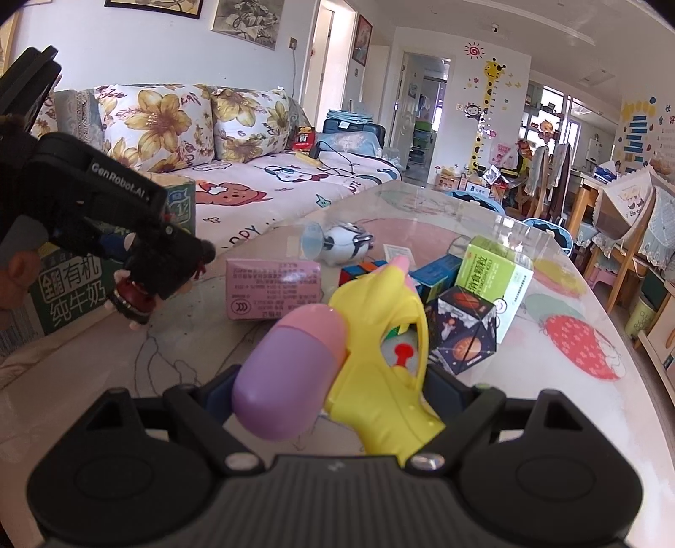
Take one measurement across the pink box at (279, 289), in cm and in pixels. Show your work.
Actual size: about 6.7 cm
Edge pixels: (226, 289), (320, 289)
Apparent size = 320 - 226 = 94 px
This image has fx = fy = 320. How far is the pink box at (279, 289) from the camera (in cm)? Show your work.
Depth = focal length * actual size / apparent size = 320 * 6.7 / 94 = 22.8 cm
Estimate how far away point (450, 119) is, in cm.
352.0
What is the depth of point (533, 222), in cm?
92.6
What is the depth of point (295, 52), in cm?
170.2
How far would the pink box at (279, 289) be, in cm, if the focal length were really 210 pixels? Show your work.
Depth = focal length * actual size / apparent size = 210 * 6.7 / 94 = 15.0 cm
